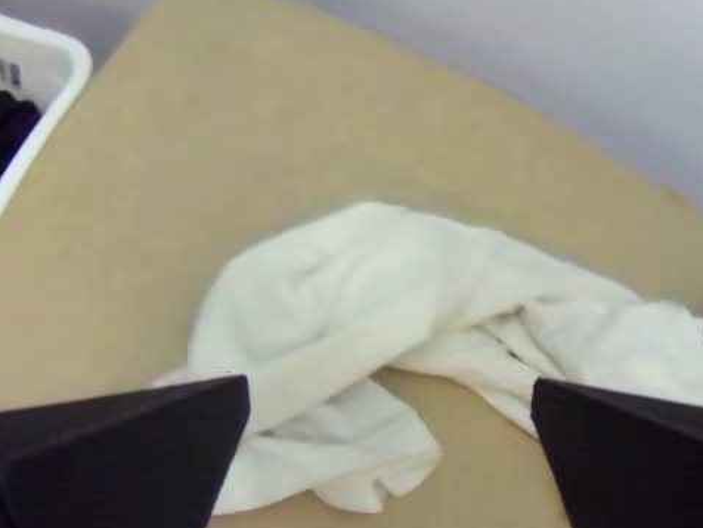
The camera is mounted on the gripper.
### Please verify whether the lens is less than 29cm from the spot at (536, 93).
Nope

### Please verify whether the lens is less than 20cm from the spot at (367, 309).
Nope

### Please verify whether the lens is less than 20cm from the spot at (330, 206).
Nope

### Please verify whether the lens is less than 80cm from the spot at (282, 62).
Yep

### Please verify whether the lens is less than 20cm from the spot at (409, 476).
Nope

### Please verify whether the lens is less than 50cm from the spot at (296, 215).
Yep

